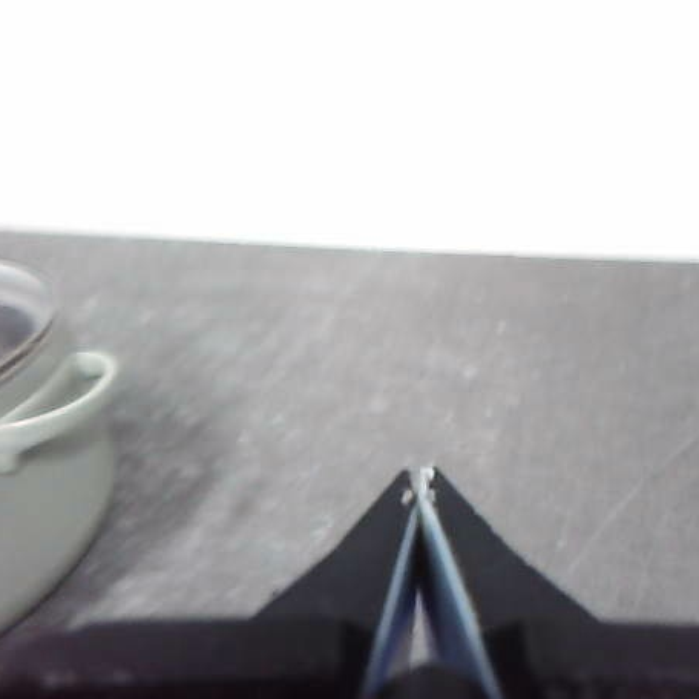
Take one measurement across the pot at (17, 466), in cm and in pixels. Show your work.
Real size ≈ 19.8 cm
Edge pixels: (17, 267), (17, 618)
Size in pixels = 618 - 267 = 351 px
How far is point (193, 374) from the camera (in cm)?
57.7
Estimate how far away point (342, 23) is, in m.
0.71
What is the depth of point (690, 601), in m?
0.35
